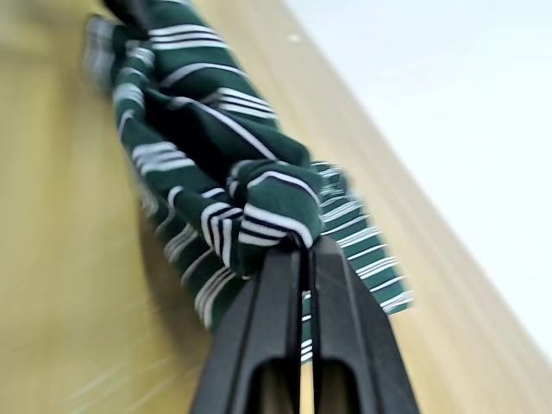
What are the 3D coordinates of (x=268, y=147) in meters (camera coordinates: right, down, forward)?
(-0.005, -0.035, 0.125)

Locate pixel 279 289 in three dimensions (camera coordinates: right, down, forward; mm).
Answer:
(0, 17, 67)

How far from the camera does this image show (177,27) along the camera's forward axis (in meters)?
0.178

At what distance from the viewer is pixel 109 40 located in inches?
7.88

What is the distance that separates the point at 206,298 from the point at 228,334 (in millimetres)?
79

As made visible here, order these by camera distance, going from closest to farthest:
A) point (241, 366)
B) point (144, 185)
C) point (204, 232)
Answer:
point (241, 366), point (204, 232), point (144, 185)

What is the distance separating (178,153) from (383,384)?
0.124 meters

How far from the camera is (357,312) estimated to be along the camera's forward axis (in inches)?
2.43

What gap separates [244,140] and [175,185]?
0.039 meters

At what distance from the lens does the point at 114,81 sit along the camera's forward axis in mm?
208

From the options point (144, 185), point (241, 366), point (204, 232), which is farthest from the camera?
point (144, 185)

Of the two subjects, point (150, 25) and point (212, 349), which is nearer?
point (212, 349)

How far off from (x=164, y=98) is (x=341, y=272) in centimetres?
14.7

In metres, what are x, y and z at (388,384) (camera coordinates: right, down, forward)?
(0.022, 0.032, 0.052)

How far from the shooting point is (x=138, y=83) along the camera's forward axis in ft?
0.521

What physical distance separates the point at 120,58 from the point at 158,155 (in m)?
0.129

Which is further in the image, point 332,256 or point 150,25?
point 150,25

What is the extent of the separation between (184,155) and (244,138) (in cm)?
3.2

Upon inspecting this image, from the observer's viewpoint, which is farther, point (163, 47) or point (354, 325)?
point (163, 47)

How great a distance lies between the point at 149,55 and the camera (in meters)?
0.172

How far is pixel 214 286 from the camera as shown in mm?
134

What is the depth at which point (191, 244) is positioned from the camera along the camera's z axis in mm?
146

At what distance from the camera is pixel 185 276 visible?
0.146 meters
